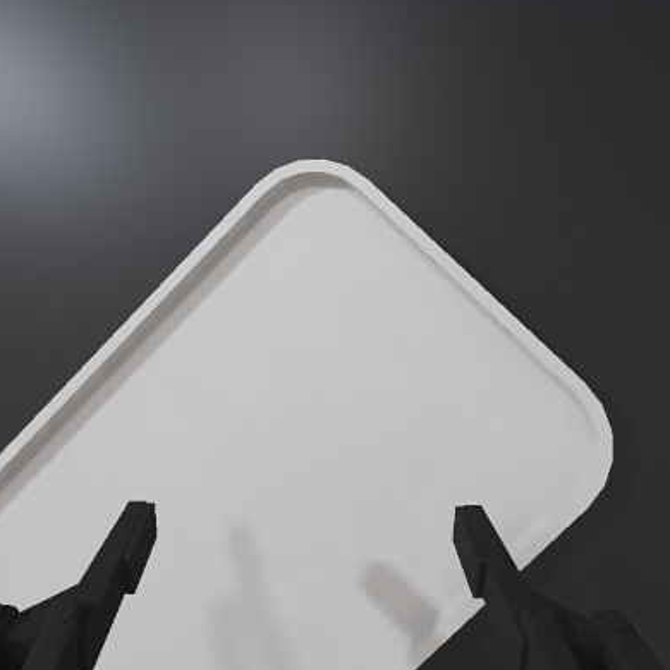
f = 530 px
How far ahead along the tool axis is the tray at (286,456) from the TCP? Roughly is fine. 5cm
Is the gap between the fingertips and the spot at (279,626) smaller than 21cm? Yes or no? yes
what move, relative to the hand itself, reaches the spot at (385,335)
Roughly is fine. right 3cm, up 3cm, forward 6cm
